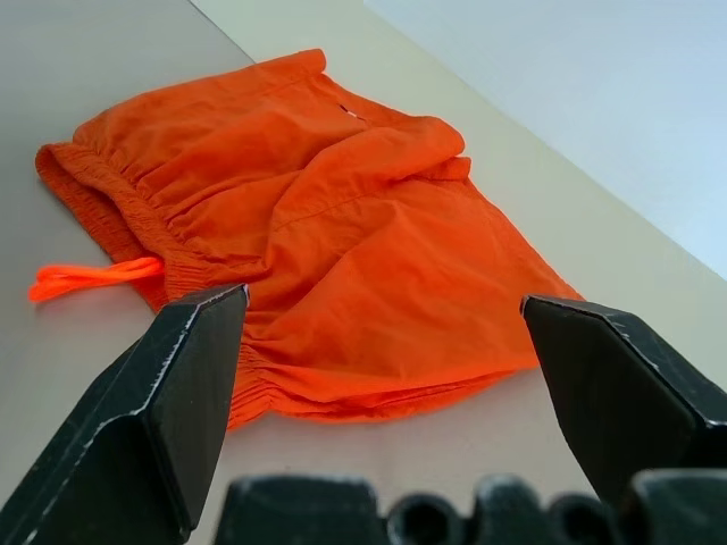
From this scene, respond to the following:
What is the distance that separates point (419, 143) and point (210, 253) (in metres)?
0.253

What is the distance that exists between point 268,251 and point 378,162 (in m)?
0.161

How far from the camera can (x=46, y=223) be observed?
27.3cm

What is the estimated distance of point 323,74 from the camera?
1.625 ft

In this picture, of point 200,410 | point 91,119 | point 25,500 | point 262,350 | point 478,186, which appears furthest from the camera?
point 478,186

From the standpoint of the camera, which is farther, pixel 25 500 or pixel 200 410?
pixel 200 410

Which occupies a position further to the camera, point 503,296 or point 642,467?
point 503,296

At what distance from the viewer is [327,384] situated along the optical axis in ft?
0.769

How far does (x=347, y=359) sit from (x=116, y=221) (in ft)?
0.556

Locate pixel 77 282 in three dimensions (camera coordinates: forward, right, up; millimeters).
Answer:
(235, -149, -6)

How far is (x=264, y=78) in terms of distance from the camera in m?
0.449

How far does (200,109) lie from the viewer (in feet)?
1.272

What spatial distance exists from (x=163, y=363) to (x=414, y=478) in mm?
212

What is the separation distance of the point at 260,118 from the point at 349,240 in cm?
13.6

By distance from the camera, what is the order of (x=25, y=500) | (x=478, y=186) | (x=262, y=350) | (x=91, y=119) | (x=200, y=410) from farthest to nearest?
1. (x=478, y=186)
2. (x=91, y=119)
3. (x=262, y=350)
4. (x=200, y=410)
5. (x=25, y=500)

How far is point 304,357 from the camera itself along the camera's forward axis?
25.1cm

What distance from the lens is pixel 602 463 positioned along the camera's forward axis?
0.244ft

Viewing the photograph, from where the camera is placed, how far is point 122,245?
27.1cm

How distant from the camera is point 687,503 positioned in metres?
0.045

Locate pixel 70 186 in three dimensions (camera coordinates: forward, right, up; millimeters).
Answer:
(291, -189, 55)

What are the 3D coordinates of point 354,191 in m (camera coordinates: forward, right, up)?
(0.386, -0.003, 0.068)

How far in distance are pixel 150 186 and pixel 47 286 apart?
0.107 meters

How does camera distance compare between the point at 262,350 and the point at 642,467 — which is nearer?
the point at 642,467
